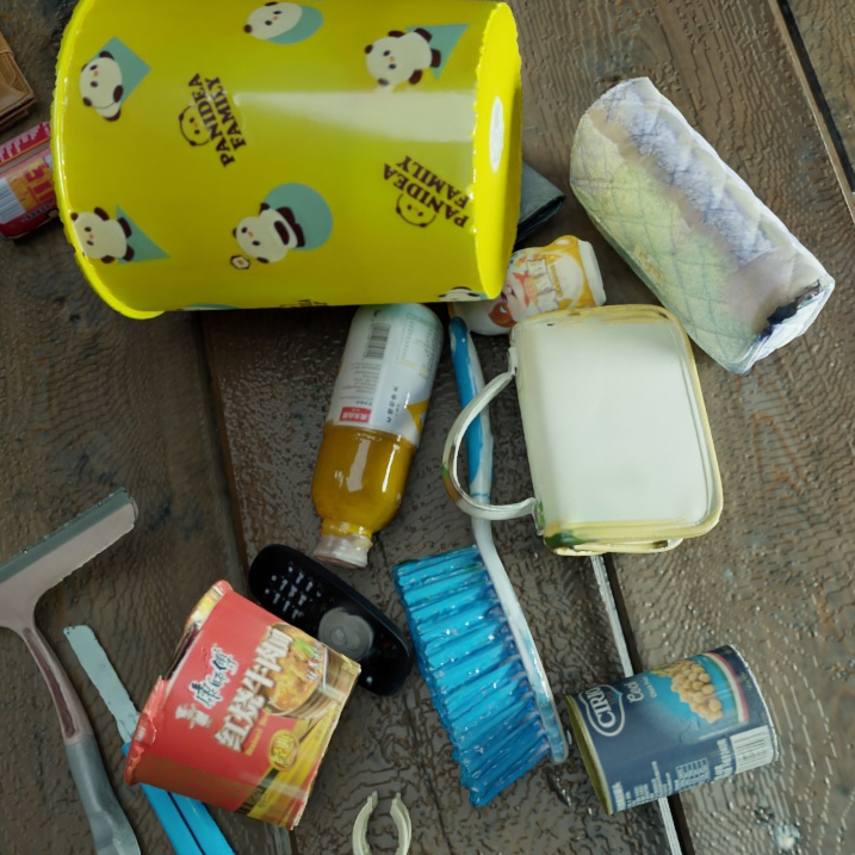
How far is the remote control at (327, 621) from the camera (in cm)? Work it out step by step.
Edges: (256, 556), (408, 676)
True span across the line of sight ≈ 13.2 cm
Span in the image = √((408 - 256)² + (676 - 556)²) = 194 px
Focal length ≈ 1090 px
Distance = focal length · true span / span in the image = 1090 · 13.2 / 194 = 74.2 cm
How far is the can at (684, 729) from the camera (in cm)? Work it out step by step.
Edges: (582, 757), (763, 700)
True span across the line of sight ≈ 11.8 cm
Span in the image = √((763 - 582)² + (757 - 700)²) = 190 px
Distance = focal length · true span / span in the image = 1090 · 11.8 / 190 = 67.7 cm
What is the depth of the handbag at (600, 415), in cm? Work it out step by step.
Edges: (442, 455), (717, 455)
True span across the line of sight ≈ 18.4 cm
Span in the image = 717 - 442 = 275 px
Distance = focal length · true span / span in the image = 1090 · 18.4 / 275 = 72.9 cm
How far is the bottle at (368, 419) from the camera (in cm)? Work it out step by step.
Edges: (409, 303), (345, 568)
True span across the line of sight ≈ 19.0 cm
Span in the image = √((409 - 345)² + (568 - 303)²) = 273 px
Distance = focal length · true span / span in the image = 1090 · 19.0 / 273 = 75.9 cm
